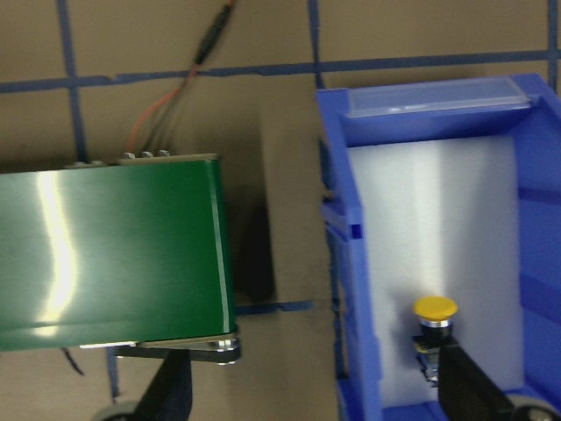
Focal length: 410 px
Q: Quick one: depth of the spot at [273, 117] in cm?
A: 40.4
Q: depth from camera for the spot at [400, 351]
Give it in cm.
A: 40.5
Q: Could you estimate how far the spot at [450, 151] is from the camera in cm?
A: 38.5
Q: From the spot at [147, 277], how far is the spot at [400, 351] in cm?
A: 25.3
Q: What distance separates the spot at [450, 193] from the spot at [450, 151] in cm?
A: 4.0
